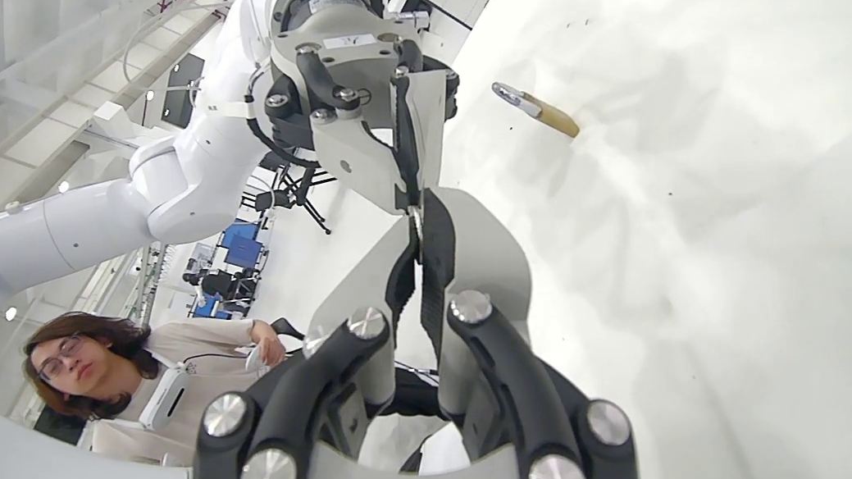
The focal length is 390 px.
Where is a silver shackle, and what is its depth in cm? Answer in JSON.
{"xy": [538, 111], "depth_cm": 26.6}
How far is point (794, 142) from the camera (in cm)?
15.2
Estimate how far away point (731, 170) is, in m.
0.17
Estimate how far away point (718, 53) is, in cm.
19.4
